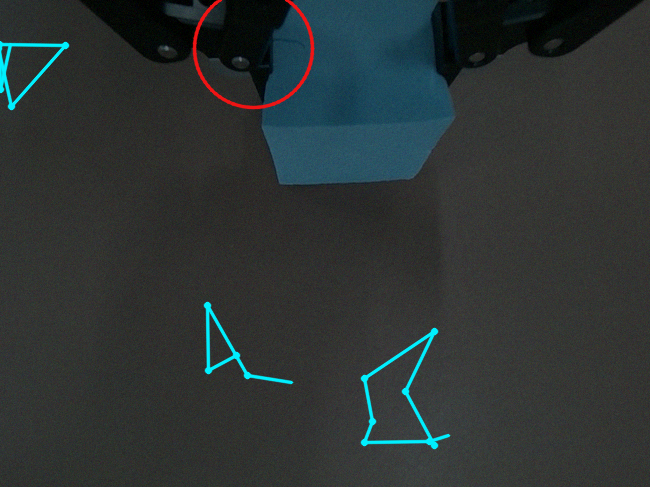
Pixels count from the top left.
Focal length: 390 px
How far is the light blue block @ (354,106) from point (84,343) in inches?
5.9
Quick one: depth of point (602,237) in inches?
6.8
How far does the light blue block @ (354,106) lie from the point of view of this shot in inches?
4.8
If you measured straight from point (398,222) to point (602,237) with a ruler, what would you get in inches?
3.6
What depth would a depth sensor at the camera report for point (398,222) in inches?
6.9
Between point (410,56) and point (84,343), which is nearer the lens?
point (410,56)
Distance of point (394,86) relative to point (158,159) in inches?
4.6
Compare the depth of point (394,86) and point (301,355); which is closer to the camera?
point (394,86)
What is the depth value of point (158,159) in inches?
7.2
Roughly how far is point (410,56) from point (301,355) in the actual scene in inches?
4.8
